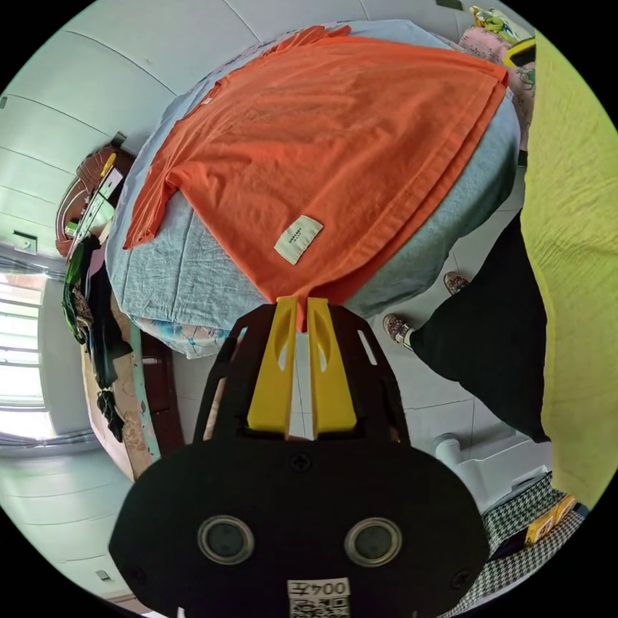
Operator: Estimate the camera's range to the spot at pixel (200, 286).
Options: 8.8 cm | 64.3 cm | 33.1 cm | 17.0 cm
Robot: 33.1 cm
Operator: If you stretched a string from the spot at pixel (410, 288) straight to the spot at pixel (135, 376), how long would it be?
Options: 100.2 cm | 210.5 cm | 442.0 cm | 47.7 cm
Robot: 210.5 cm
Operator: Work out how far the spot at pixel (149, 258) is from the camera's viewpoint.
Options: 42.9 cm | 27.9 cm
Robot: 42.9 cm
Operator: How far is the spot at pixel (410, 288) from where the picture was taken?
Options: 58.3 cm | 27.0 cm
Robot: 27.0 cm
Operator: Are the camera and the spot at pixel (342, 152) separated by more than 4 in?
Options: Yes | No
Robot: Yes
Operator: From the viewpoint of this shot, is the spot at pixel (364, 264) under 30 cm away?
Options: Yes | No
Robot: Yes
